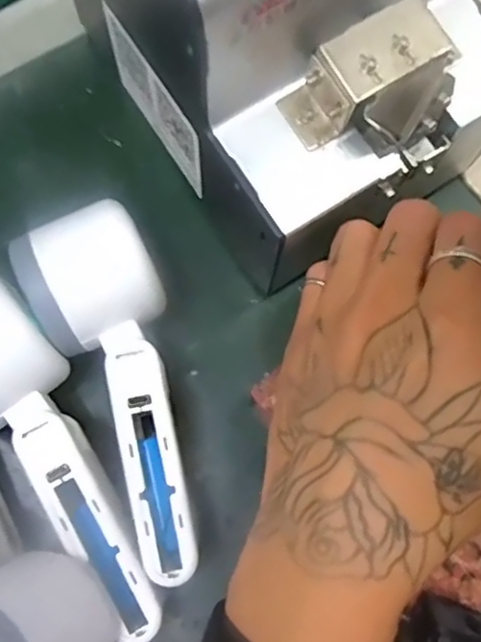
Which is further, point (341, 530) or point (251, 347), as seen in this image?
point (251, 347)

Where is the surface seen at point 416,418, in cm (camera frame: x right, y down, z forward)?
(5.6, 3.1, 20.2)

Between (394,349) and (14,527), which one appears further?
(14,527)

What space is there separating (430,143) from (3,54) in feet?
0.756

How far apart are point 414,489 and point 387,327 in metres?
0.053

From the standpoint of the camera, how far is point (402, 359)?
0.207m

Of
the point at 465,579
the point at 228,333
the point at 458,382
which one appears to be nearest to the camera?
the point at 458,382

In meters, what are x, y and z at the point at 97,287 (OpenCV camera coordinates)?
(-0.060, -0.014, 0.267)

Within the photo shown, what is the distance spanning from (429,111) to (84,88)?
0.186m

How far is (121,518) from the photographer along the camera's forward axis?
259 millimetres

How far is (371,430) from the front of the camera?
0.206 m

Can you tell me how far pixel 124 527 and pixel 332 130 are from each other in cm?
17.9

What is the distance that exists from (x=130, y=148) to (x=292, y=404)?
180 mm

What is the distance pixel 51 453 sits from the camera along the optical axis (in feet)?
0.850

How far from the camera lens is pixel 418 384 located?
20.3 centimetres

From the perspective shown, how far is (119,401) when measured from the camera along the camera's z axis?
266 mm

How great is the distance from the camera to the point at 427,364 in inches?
8.02

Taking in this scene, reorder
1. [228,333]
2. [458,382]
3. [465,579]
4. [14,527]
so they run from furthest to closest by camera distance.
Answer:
1. [228,333]
2. [14,527]
3. [465,579]
4. [458,382]

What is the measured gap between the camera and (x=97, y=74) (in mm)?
346

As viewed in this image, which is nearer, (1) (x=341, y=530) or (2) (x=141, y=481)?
(1) (x=341, y=530)

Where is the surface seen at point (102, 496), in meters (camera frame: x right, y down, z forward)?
(-0.057, 0.073, 0.257)

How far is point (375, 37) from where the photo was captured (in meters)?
0.237

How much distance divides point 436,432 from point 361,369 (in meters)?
0.031
